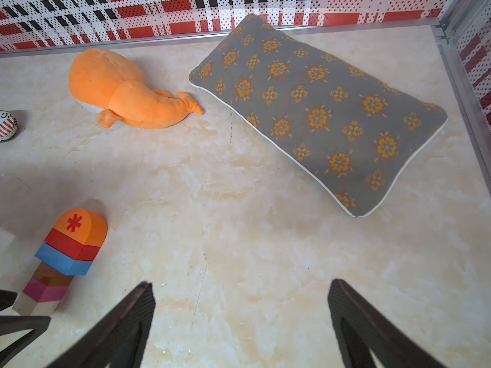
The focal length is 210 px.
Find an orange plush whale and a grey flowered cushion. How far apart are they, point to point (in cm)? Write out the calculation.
Orange plush whale: pixel (106, 81), depth: about 33.2 cm
Grey flowered cushion: pixel (352, 128), depth: about 26.0 cm
Difference in the image plane: about 36.7 cm
Depth difference = 33.2 - 26.0 = 7.2 cm
Total distance = sqrt(difference in the image plane^2 + depth difference^2) = sqrt(36.7^2 + 7.2^2) = 37.4 cm
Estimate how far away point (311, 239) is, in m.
0.271
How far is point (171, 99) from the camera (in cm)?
35.3
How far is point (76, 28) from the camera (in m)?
0.537
